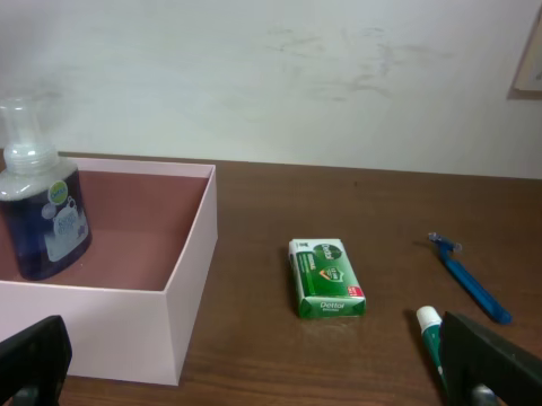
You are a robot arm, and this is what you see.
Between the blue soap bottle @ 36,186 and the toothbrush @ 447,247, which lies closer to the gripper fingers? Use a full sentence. Of the blue soap bottle @ 36,186 and the toothbrush, the one closer to the gripper's fingertips is the blue soap bottle.
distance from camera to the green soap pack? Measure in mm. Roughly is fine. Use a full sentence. Judging by eye, the green soap pack is 315 millimeters from the camera.
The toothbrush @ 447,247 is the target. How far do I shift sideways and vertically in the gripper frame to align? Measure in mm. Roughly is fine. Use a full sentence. The alignment correction needed for the toothbrush @ 447,247 in the gripper frame is 223 millimeters right and 143 millimeters down.
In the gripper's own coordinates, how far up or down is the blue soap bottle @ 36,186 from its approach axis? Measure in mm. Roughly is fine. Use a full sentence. In the tool frame, the vertical correction needed to align with the blue soap bottle @ 36,186 is 49 millimeters down.
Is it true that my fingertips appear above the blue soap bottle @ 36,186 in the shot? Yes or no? No.
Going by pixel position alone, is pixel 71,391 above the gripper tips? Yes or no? No.
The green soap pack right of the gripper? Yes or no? Yes.
